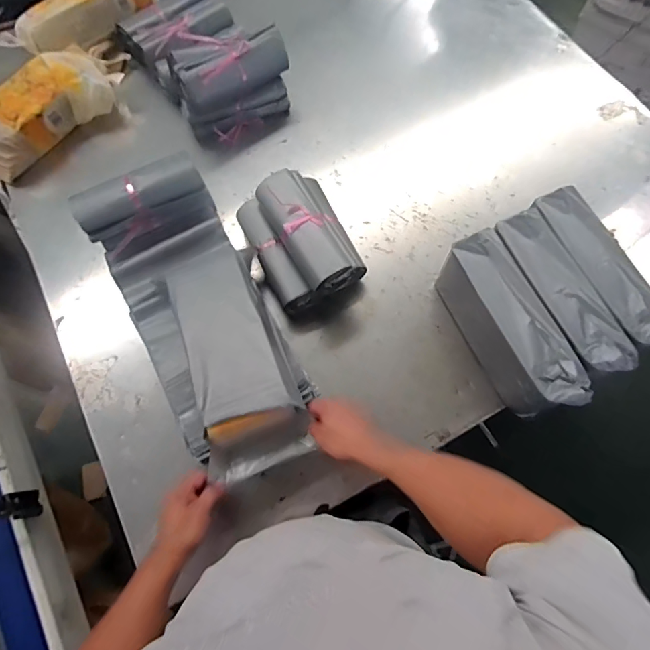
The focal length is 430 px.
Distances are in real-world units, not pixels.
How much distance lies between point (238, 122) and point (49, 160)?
450 mm

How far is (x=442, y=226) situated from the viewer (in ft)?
3.021

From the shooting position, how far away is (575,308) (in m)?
0.701

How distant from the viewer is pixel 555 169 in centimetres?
96.1

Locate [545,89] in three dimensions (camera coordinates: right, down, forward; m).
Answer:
(0.546, -0.584, 1.079)

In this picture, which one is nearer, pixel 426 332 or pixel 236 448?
pixel 236 448

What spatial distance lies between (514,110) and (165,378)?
1.014 metres

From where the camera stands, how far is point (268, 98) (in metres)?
0.999

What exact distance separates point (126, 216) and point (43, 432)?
110.3 centimetres

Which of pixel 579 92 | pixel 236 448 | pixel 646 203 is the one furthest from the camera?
pixel 579 92

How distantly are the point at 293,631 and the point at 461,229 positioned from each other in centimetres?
80.6

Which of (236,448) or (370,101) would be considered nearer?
(236,448)

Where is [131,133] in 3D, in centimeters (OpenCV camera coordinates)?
(-48.0, -47.7, 108.0)

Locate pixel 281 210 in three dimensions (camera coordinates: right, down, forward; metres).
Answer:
(-0.078, -0.207, 0.781)

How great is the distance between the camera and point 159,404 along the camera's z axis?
0.800 meters

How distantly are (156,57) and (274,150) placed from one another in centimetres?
33.9

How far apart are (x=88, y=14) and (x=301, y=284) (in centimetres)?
87.8

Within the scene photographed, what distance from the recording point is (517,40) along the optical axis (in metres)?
1.146

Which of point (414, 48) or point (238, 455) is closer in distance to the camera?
point (238, 455)

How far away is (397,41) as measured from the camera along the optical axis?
1127 millimetres

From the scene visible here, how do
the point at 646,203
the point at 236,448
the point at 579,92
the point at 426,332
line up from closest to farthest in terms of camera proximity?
the point at 236,448 → the point at 426,332 → the point at 646,203 → the point at 579,92

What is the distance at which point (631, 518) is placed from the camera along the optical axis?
67.36 inches

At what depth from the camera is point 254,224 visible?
0.861 metres
